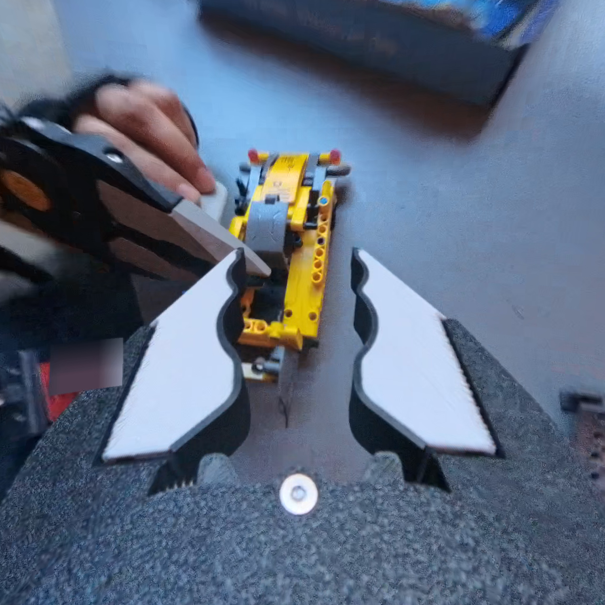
Prompt: What's the distance between pixel column 22, row 47 and pixel column 146, row 64 (centimetres)? A rough figure will do. Answer in JSON.
Response: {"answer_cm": 178}

Prompt: Please verify whether the lens is less than 8 cm from pixel column 378, row 599. Answer in JSON.
Response: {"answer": true}

Prompt: How far does pixel column 12, row 72 sit from pixel column 285, row 351 (centimetres)? A rough figure will do. Answer in JSON.
Response: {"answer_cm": 200}

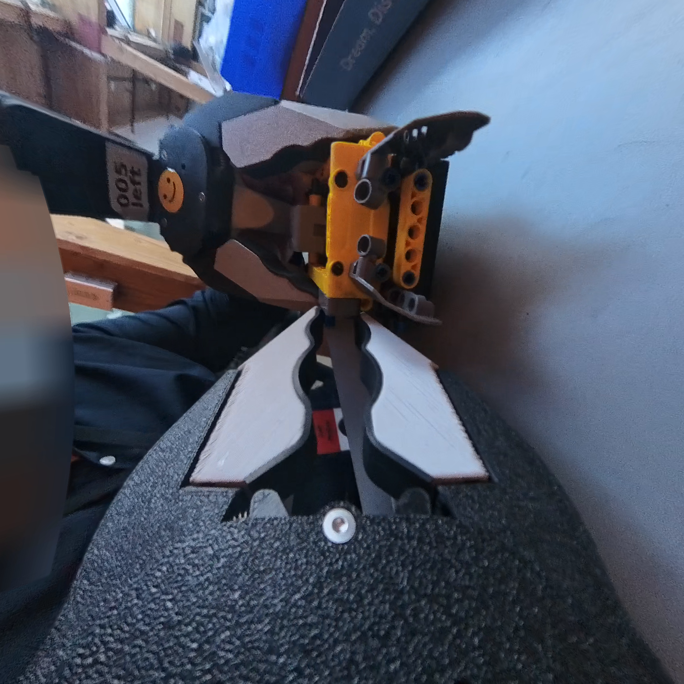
Prompt: What's the distance between pixel column 668, row 326 and pixel column 342, row 510 (centimetres)? A rough figure will do. Answer in JSON.
Response: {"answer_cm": 9}

Prompt: Please verify whether the lens is less than 10 cm from pixel column 232, row 552. Answer in JSON.
Response: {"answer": true}

Prompt: How far does pixel column 547, row 29 sit from pixel column 14, row 626 (centimetres)? A rough figure will do. Answer in JSON.
Response: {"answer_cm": 44}

